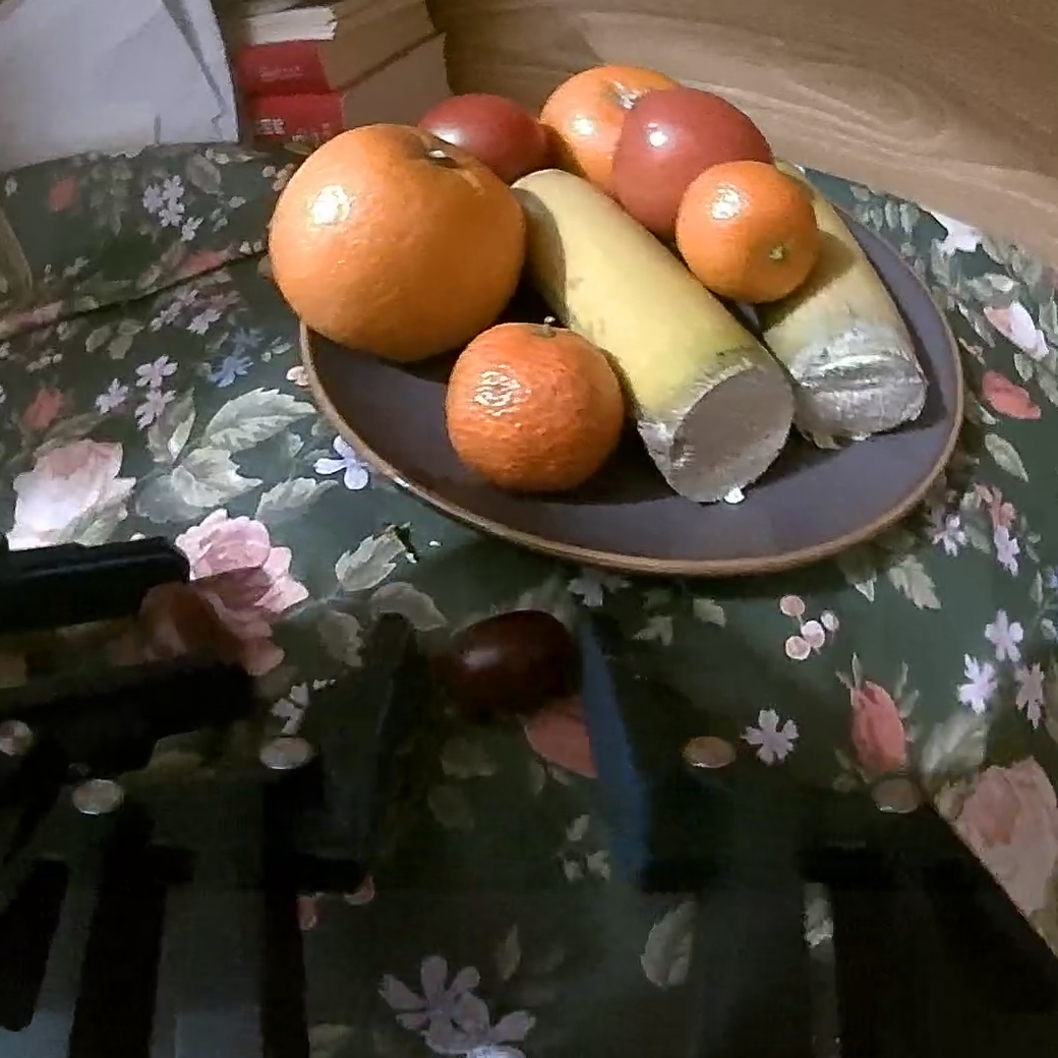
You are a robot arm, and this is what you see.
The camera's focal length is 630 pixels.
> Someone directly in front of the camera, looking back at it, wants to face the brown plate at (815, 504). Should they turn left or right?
left
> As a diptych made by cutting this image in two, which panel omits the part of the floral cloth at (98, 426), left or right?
right
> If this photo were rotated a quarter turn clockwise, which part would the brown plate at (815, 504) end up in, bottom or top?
bottom
